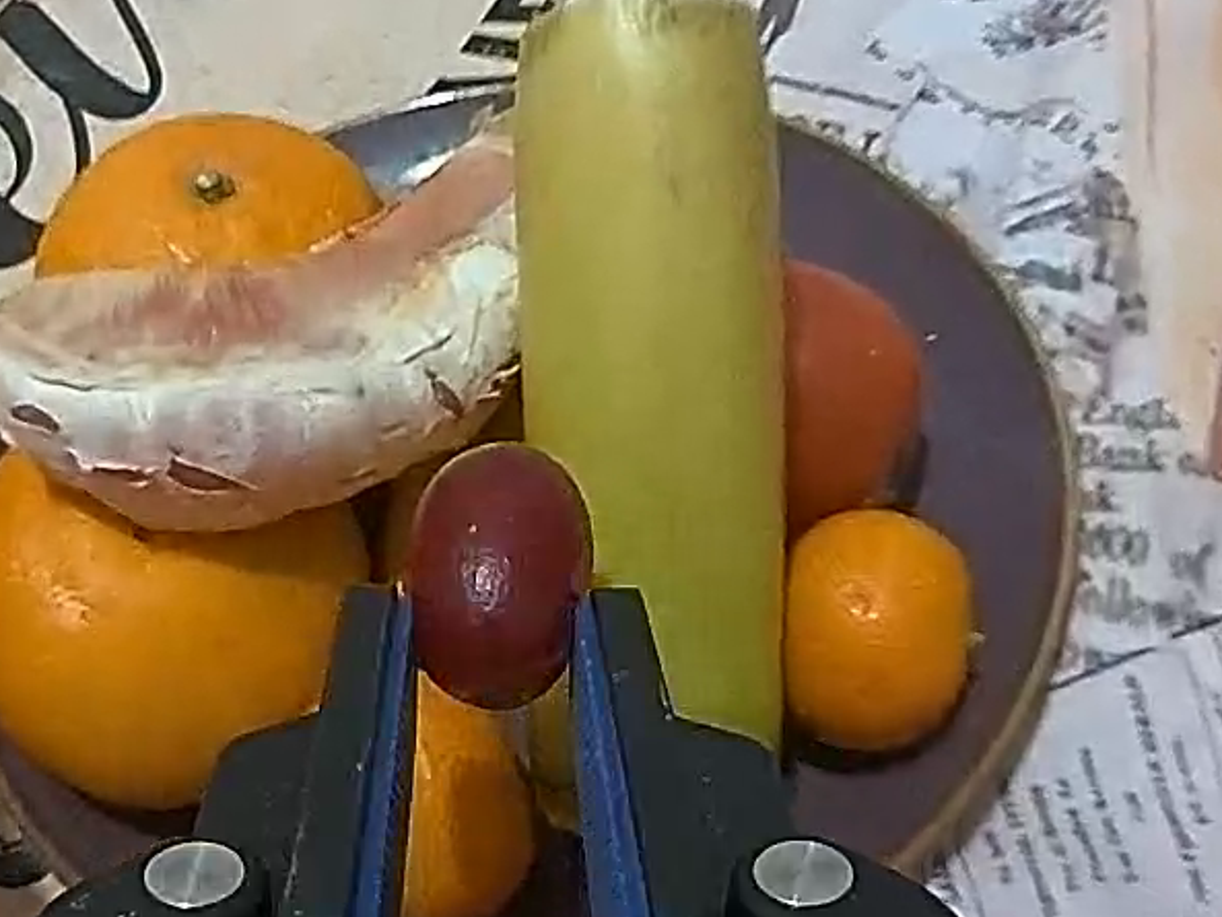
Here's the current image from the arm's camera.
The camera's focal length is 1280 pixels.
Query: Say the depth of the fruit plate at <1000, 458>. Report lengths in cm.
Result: approx. 19.6 cm
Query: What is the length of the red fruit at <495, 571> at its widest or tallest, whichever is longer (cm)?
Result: approx. 2.5 cm
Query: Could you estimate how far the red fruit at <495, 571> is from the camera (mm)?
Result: approx. 115 mm
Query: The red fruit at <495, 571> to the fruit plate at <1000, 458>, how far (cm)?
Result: approx. 11.7 cm
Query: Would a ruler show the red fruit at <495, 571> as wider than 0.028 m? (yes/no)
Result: no
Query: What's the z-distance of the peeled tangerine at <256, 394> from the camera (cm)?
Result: approx. 15.8 cm
